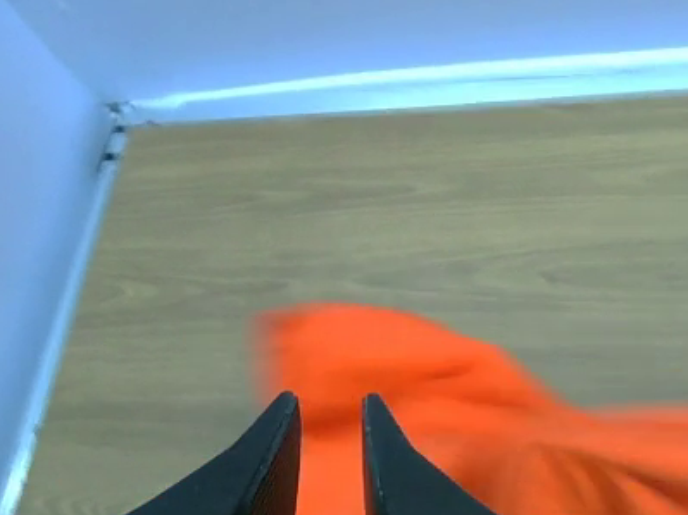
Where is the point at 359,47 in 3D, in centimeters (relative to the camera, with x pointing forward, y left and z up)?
(52.2, -1.2, 15.6)

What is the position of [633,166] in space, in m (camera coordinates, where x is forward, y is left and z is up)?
(0.453, -0.193, 0.060)

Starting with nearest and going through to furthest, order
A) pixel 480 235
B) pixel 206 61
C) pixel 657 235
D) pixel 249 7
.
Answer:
pixel 657 235, pixel 480 235, pixel 249 7, pixel 206 61

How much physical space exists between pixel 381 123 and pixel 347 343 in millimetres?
185

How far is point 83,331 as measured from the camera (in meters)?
0.519

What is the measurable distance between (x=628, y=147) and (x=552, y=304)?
4.99 inches

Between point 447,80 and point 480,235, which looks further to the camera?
point 447,80

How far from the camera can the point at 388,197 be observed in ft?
1.630

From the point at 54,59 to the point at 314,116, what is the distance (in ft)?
0.768

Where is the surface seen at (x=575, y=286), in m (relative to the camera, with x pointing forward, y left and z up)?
(0.423, -0.146, -0.019)

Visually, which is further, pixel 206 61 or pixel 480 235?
pixel 206 61

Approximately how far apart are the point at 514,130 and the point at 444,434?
0.229m

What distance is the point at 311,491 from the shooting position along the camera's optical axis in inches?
15.97

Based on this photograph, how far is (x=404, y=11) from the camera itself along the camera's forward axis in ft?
1.592

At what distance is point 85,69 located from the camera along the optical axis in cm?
60.5

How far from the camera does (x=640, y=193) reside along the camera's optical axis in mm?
441

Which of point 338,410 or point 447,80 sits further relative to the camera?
point 447,80

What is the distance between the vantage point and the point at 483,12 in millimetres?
474

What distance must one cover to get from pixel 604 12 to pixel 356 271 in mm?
236

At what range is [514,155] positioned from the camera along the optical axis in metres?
0.483

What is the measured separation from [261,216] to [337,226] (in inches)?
2.52

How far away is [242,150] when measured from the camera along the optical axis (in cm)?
56.2

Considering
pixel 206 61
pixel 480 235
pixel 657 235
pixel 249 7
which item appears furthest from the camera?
pixel 206 61
